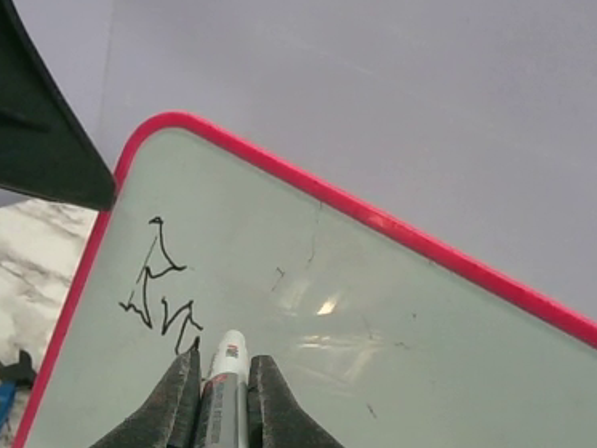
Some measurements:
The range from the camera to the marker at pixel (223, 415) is 10.9 cm.
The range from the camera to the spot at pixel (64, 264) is 61.0 cm.
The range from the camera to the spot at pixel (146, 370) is 24.3 cm.
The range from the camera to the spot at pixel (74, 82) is 74.5 cm.
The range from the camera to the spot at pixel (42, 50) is 68.7 cm.
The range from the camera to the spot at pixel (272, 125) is 67.7 cm.
